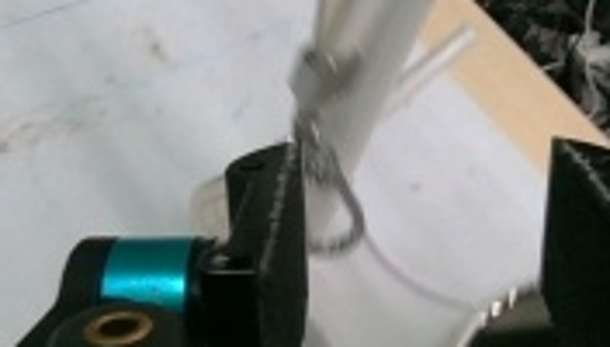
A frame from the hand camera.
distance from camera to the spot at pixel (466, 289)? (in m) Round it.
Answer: 0.30 m
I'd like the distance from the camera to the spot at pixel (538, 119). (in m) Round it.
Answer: 0.39 m
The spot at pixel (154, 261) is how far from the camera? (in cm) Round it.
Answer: 9 cm
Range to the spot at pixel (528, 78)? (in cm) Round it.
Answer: 43 cm
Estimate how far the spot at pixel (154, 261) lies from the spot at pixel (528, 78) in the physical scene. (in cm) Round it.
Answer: 37 cm
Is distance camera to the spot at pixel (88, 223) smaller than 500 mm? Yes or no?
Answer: Yes
